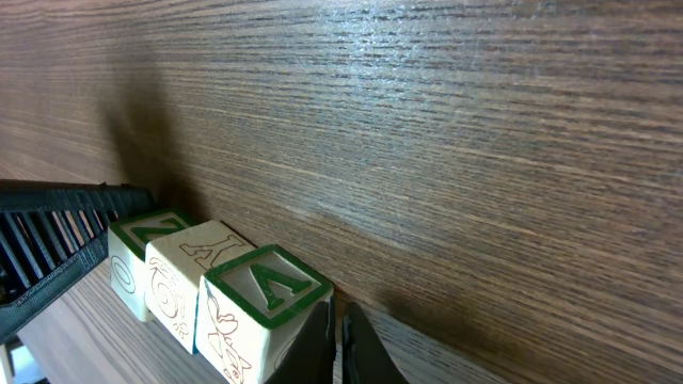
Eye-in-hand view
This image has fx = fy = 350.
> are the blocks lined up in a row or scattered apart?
lined up in a row
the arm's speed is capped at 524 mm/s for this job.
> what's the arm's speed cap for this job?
the arm's speed is capped at 524 mm/s.
> How far does the camera sit from the spot at column 561, row 112 (meters)? Answer in JSON.
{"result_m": 0.067}
> Identify whichever of the spot at column 111, row 367 and the green-framed cube at column 261, row 304 lies farther from the camera. Answer in JSON.
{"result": "spot at column 111, row 367"}
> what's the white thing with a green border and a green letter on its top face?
it's a toy alphabet block.
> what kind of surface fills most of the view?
a brown wood-grain surface
